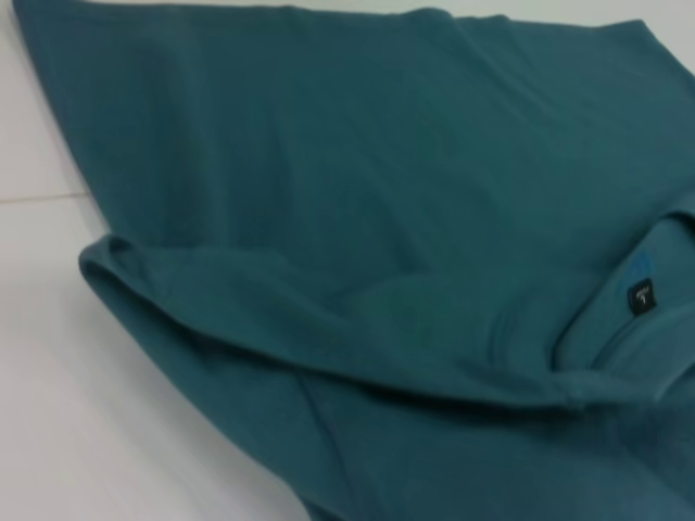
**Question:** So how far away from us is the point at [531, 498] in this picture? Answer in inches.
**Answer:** About 9.7 inches.

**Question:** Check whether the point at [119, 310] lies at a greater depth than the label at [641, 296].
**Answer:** Nope.

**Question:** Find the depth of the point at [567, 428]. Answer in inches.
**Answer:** About 10.7 inches.

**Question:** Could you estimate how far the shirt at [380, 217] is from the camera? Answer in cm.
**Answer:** About 34.0 centimetres.

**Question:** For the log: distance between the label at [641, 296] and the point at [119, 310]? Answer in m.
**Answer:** About 0.252 metres.

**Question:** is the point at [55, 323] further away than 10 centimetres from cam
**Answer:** Yep.

